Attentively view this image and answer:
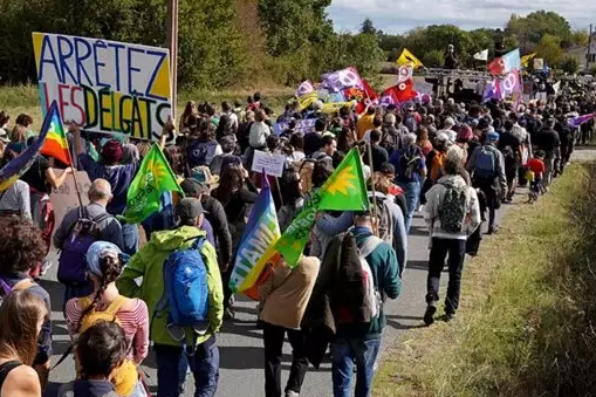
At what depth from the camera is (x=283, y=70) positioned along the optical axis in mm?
62534

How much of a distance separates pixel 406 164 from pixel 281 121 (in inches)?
198

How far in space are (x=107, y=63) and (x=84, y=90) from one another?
49cm

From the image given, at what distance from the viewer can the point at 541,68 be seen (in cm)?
5080

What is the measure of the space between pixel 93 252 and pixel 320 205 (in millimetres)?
2254

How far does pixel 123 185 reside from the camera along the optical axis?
9.19 m

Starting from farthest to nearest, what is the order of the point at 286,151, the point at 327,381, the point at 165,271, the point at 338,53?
the point at 338,53
the point at 286,151
the point at 327,381
the point at 165,271

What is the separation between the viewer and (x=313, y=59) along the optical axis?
6743 cm

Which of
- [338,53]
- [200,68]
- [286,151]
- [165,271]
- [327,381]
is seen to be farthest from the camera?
[338,53]

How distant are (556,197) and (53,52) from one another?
1165cm

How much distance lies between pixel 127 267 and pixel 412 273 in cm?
687

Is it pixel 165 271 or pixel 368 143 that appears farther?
pixel 368 143

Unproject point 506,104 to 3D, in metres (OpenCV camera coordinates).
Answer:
(5.05, -2.30, 22.77)

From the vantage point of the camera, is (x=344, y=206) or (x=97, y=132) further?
(x=97, y=132)

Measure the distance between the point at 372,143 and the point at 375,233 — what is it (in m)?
5.99

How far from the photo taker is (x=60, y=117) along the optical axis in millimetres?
9504

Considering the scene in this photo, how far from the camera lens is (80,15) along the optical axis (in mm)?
45721

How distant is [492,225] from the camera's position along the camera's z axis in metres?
14.6

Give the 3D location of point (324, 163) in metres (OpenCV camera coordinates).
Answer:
(0.23, -0.31, 8.11)

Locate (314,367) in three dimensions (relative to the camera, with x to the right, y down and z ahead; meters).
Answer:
(0.13, 1.46, 7.91)

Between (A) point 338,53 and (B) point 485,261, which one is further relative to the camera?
(A) point 338,53

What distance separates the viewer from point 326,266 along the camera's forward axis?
619 centimetres

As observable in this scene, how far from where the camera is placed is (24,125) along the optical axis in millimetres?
11163
